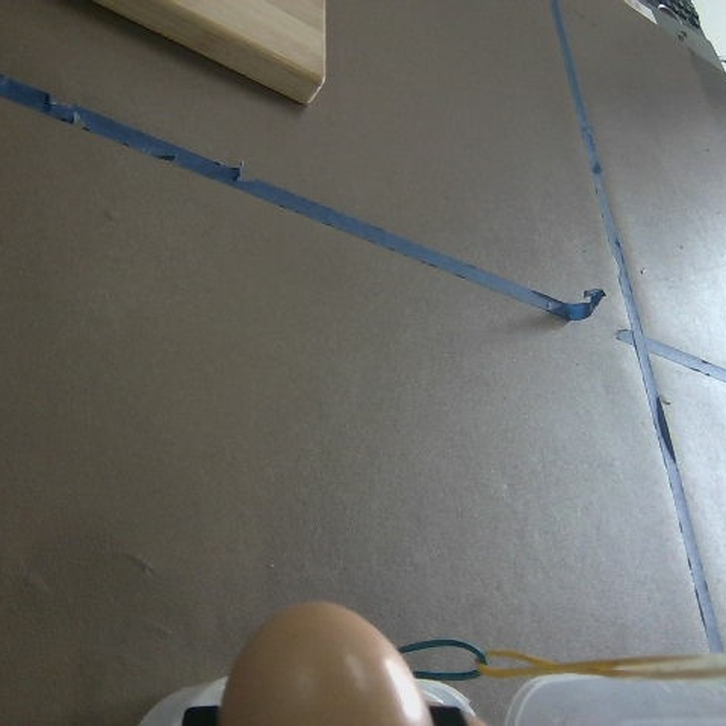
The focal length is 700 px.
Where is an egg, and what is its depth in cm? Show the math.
Position in the image: (319, 666)
Endpoints: (235, 663), (404, 663)
Apparent size = 404 − 235 = 169 px
Physical size ≈ 3.6 cm
Distance from the camera = focal length × physical size / apparent size = 700 × 3.6 / 169 = 14.9 cm
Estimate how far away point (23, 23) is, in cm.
28.0
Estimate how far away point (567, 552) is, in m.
0.32
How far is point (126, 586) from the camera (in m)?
0.21
